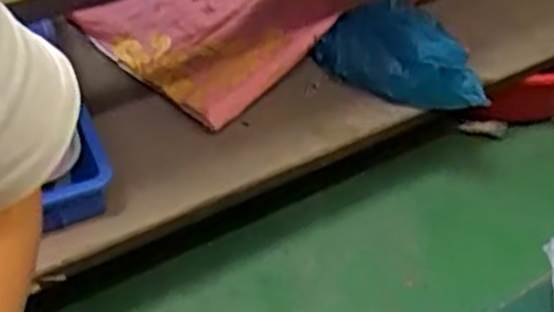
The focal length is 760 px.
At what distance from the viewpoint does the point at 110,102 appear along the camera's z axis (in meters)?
1.21

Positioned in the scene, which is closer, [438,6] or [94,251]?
[94,251]

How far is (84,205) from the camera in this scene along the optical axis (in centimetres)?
105.2

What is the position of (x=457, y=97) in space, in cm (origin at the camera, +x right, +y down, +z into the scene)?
(27.2, -8.9, 112.4)

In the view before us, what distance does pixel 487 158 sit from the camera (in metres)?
1.39

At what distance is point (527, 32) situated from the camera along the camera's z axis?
1.30 m

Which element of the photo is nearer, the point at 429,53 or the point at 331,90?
the point at 429,53

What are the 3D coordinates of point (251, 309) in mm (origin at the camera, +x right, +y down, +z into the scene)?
(-35, 228, 1151)

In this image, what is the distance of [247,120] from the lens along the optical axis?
1.20 meters

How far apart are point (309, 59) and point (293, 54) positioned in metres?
0.10

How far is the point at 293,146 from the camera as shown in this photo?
114.3 centimetres

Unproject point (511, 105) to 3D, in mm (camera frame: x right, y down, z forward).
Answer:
(419, -91, 1325)

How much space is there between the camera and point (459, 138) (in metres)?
1.40

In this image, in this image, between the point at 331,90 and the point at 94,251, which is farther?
the point at 331,90

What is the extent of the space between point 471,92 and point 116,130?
0.53m

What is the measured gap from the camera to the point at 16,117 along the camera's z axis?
11.75 inches

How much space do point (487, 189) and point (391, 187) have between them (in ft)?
0.58

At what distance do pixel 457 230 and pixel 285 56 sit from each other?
1.470 feet

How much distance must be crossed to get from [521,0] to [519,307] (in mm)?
1048

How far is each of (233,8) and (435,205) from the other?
492 millimetres

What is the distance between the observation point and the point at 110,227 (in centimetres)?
102.8
